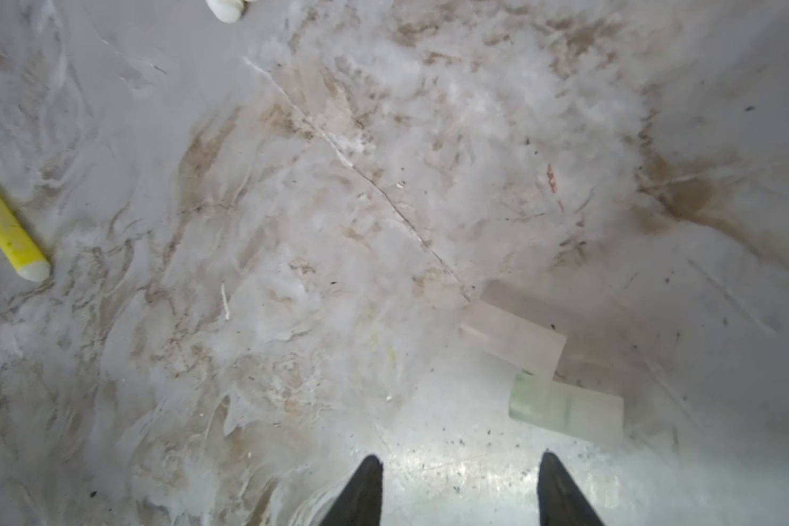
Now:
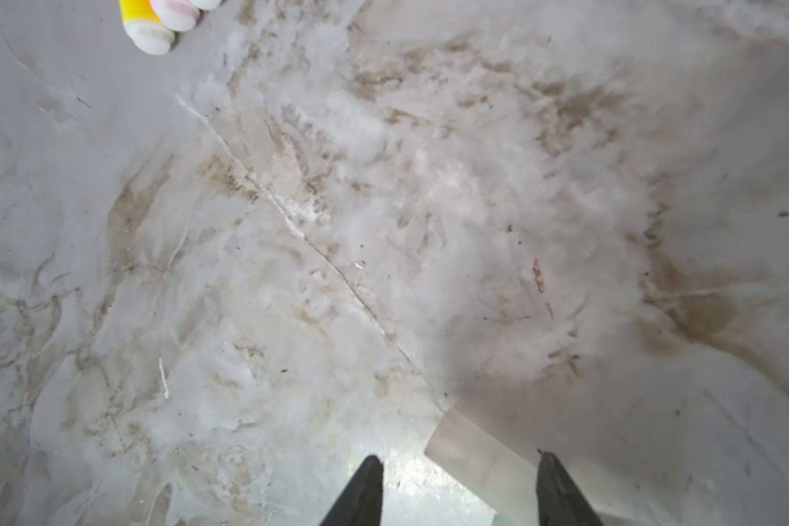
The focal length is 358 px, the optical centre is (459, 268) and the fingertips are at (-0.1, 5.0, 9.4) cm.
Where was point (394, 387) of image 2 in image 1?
[429, 286]
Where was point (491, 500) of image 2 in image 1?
[514, 361]
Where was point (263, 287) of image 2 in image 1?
[316, 213]
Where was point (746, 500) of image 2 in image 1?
[724, 348]
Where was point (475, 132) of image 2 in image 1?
[498, 65]
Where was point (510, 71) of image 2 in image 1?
[528, 12]
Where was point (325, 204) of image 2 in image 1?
[371, 136]
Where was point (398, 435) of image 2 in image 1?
[432, 327]
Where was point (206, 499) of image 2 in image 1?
[261, 405]
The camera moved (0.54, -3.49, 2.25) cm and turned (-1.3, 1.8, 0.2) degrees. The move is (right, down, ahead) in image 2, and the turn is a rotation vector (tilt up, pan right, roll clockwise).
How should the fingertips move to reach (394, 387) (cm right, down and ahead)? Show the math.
Match in image 1: (429, 286)
Lens distortion: small
Without the rotation = (429, 286) rotated by (1.3, -1.8, -0.2) degrees = (418, 278)
Parallax in y = 278 − 387 = -109 px
Pixels from centre = 278 − 268 = 10 px
Depth = (focal length × move down − pixels from centre × move ahead) / parallax = (358 × (-3.49) − 10 × 2.25) / (-109) = (-1249.42 − 22.5) / (-109) = -1271.92 / (-109) = 11.7 cm
Right of the camera ≈ -2.1 cm
Down from the camera ≈ 3.6 cm
From the fingertips = (right, down, depth) − fingertips = (-2.1, 3.6, 11.7) − (-0.1, 5.0, 9.4) = (-2.0, -1.4, 2.3) cm
If I closed now, would that point be between the fingertips? no
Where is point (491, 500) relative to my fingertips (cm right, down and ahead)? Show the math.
Match in image 1: (514, 361)
Lens distortion: small
Without the rotation = (514, 361) rotated by (1.3, -1.8, -0.2) degrees = (503, 352)
Parallax in y = 352 − 500 = -148 px
Pixels from centre = 352 − 268 = 84 px
Depth = (focal length × move down − pixels from centre × move ahead) / parallax = (358 × (-3.49) − 84 × 2.25) / (-148) = (-1249.42 − 189) / (-148) = -1438.42 / (-148) = 9.7 cm
Right of the camera ≈ 0.9 cm
Down from the camera ≈ 5.9 cm
From the fingertips = (right, down, depth) − fingertips = (0.9, 5.9, 9.7) − (-0.1, 5.0, 9.4) = (1.0, 0.9, 0.3) cm
If I closed now, would that point be between the fingertips? yes
